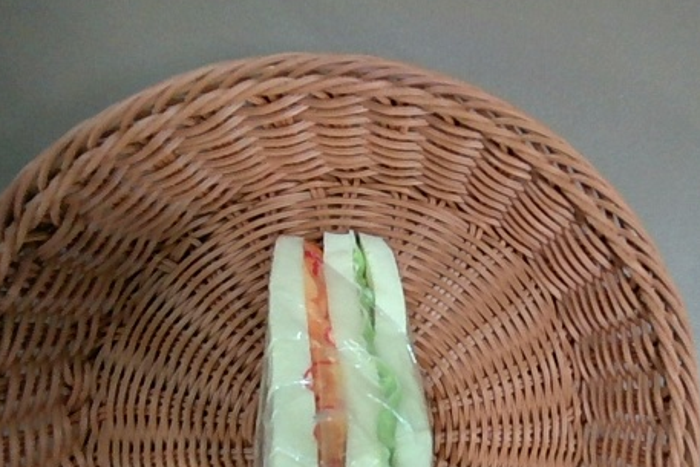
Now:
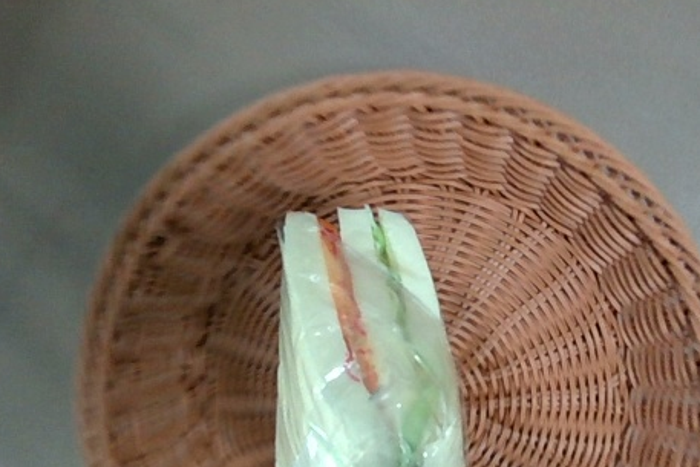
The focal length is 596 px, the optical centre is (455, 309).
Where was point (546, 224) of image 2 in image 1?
[505, 242]
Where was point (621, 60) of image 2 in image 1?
[588, 77]
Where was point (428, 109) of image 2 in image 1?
[391, 102]
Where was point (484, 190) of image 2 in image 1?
[440, 201]
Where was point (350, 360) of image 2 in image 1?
[306, 383]
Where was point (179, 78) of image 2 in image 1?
[87, 42]
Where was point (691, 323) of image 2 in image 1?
[661, 355]
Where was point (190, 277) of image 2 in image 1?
[84, 277]
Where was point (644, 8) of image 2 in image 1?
[614, 27]
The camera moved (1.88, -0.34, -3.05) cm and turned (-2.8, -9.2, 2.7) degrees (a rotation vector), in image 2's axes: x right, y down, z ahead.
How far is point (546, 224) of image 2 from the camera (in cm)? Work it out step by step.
Match in image 1: (505, 242)
Lens distortion: small
With the camera's turn undone = (505, 242) rotated by (2.8, 9.2, -2.7) degrees = (600, 205)
Parallax in x = 600 − 546 = 54 px
Pixels from centre = 600 − 455 = 145 px
Depth = (focal length × move right − pixels from centre × move ahead) / parallax = (596 × 1.88 − 145 × (-3.05)) / 54 = (1120.48 − (-442.25)) / 54 = 1562.73 / 54 = 28.9 cm
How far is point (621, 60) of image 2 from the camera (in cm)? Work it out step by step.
Match in image 1: (588, 77)
Lens distortion: small
With the camera's turn undone = (588, 77) rotated by (2.8, 9.2, -2.7) degrees = (684, 21)
Parallax in x = 684 − 621 = 63 px
Pixels from centre = 684 − 455 = 229 px
Depth = (focal length × move right − pixels from centre × move ahead) / parallax = (596 × 1.88 − 229 × (-3.05)) / 63 = (1120.48 − (-698.45)) / 63 = 1818.93 / 63 = 28.9 cm
